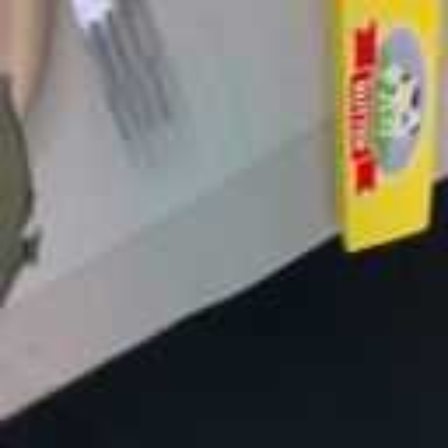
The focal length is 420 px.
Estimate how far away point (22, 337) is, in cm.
21.2
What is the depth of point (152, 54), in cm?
15.8
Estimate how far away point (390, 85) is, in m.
0.156
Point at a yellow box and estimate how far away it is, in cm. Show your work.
Location: (386, 50)
Edges: (337, 126), (432, 126)
Span in pixels = 432 - 337 = 95 px
Real span ≈ 3.5 cm
Depth = focal length * real span / span in pixels = 420 * 3.5 / 95 = 15.5 cm
